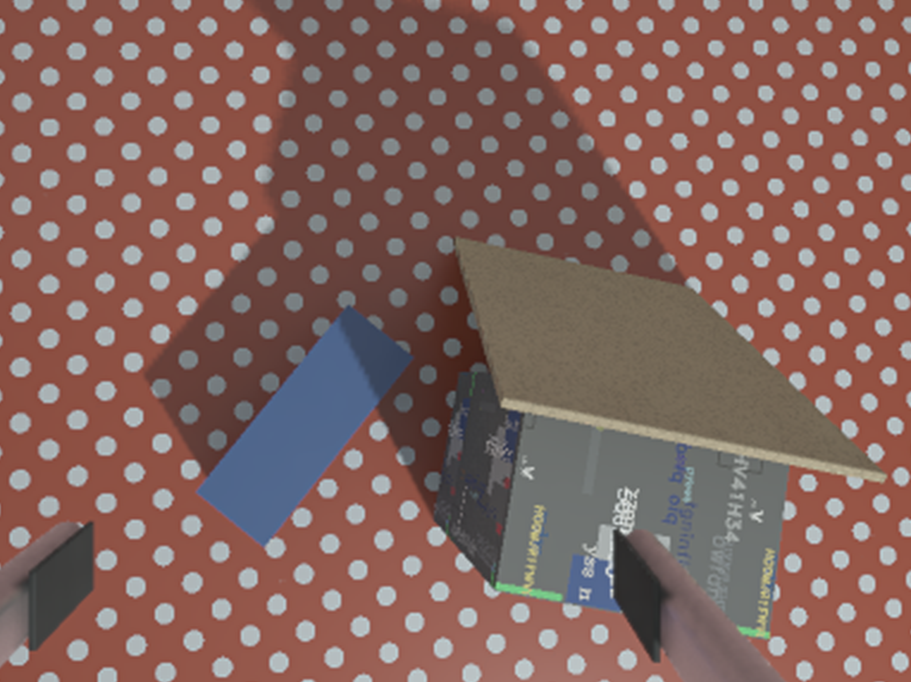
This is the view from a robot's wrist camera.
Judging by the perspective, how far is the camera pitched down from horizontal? 79°.
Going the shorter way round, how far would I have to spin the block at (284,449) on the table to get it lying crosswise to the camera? 52°.
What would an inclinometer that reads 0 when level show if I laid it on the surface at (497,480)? 90°.
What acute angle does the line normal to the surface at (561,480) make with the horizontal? 90°.
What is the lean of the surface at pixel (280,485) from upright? 90°.
